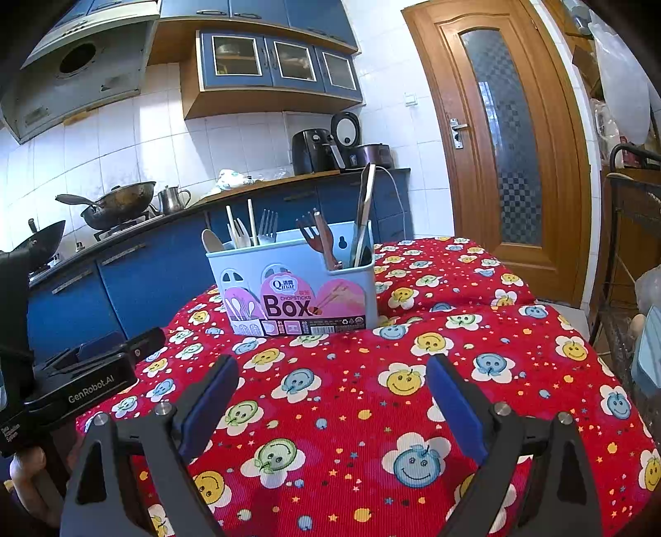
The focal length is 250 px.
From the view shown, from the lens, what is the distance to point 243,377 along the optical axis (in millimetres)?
218

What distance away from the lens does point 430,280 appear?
13.24 inches

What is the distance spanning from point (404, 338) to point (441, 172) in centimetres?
141.6

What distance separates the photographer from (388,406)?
159 millimetres

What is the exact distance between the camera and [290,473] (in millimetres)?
121

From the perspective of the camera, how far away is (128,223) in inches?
27.33

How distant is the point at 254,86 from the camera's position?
0.872 metres

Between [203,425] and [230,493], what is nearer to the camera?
[203,425]

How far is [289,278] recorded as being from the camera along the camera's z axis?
0.843 ft

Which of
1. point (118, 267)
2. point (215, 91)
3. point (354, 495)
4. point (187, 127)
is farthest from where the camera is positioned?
point (187, 127)

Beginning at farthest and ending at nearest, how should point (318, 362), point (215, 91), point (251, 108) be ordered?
point (251, 108) → point (215, 91) → point (318, 362)

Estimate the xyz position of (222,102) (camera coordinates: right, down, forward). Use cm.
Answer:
(-53.2, -90.2, 90.8)

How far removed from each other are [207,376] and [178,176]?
1286 millimetres

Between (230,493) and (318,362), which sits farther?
(318,362)

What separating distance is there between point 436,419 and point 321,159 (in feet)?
4.256

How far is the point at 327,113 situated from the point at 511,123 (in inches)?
48.84

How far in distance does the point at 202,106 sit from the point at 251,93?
247 millimetres

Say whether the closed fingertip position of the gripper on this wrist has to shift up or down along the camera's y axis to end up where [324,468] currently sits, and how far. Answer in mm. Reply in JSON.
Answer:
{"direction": "down", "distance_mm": 71}

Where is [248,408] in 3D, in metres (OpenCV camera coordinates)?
(-0.068, 0.099, 0.183)

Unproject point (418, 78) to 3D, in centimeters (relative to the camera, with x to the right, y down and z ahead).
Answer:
(52.3, -124.9, 106.8)

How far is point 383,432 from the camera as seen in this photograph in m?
0.139

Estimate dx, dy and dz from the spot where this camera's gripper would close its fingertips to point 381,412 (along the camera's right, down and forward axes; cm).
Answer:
(3.3, 5.0, 2.7)

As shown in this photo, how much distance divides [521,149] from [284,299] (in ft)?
4.615

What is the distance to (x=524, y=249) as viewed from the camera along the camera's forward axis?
3.592 ft

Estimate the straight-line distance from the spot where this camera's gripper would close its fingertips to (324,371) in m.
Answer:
0.088

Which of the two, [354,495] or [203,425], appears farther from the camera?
[354,495]

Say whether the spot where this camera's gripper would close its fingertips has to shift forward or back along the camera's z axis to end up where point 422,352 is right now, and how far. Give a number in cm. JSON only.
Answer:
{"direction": "forward", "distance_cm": 7.5}
